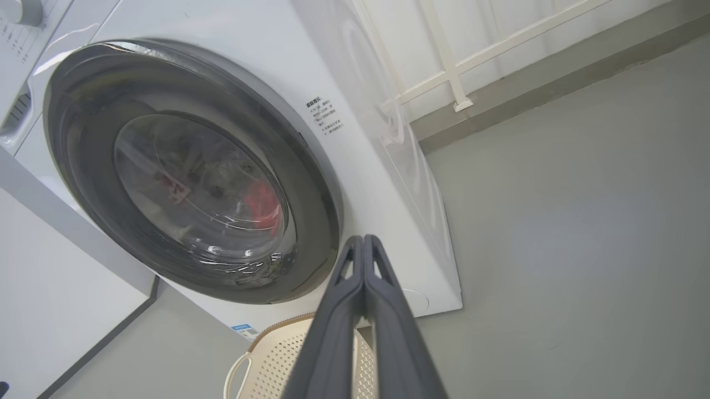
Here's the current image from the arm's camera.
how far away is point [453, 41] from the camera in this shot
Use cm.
~92.4 cm

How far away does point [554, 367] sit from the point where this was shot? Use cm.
~38.1 cm

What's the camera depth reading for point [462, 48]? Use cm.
~93.5 cm

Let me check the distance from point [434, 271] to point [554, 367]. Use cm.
~21.6 cm

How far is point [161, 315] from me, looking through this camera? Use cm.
~130.4 cm

